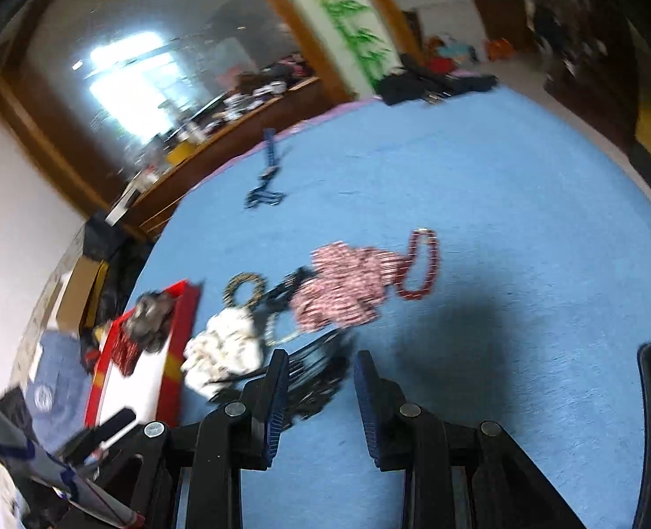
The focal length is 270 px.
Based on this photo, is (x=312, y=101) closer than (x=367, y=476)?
No

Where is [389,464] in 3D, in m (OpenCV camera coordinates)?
(0.019, 0.056, 0.060)

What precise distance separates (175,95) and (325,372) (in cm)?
117.6

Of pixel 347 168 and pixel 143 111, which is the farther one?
pixel 143 111

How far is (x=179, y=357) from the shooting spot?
281mm

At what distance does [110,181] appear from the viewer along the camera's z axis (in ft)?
3.56

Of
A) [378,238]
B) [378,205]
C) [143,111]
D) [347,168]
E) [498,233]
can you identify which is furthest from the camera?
[143,111]

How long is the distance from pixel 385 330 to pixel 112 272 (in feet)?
4.33

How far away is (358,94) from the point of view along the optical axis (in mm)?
816

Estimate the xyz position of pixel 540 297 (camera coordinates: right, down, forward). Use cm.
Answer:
(15.9, 2.0, 15.4)

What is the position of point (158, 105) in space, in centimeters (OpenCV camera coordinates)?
(-69.6, -69.5, 85.1)

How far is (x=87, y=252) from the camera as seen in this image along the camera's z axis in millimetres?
1131

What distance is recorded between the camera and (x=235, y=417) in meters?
0.07

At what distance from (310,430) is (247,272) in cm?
21.0

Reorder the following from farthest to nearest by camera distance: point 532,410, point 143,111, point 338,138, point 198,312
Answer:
point 143,111, point 338,138, point 198,312, point 532,410

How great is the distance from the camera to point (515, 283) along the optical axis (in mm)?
171

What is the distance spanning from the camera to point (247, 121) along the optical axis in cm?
73.9

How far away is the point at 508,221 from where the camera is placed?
0.21 m

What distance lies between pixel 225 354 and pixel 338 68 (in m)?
0.84

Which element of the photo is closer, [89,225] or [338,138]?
[338,138]

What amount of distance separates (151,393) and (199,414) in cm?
11.0

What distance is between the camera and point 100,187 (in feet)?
3.40

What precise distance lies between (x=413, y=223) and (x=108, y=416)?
1.770 feet
